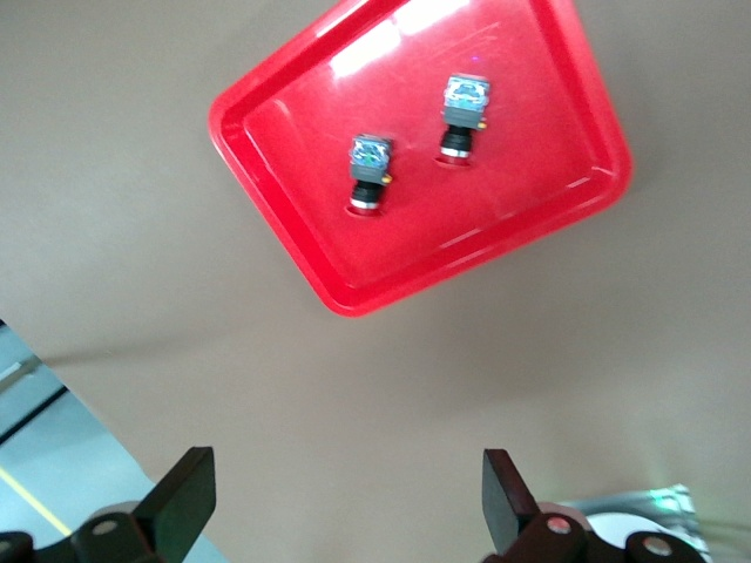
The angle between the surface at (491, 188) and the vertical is 90°.
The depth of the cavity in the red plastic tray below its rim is 2.9 cm.
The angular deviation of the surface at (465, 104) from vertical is 87°.
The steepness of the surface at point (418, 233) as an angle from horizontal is 1°.
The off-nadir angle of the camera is 29°.
